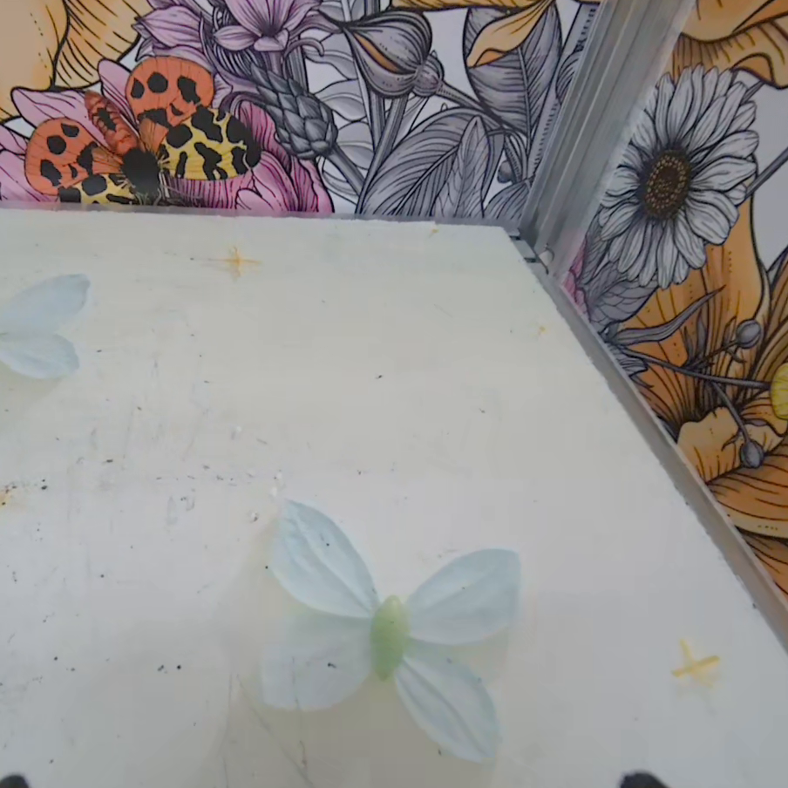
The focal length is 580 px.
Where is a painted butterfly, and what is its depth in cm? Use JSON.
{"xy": [152, 132], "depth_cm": 38.6}
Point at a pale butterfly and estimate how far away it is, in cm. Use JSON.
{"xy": [368, 634], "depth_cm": 22.1}
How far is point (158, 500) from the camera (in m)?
0.245
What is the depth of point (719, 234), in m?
0.345
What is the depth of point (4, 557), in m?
0.220
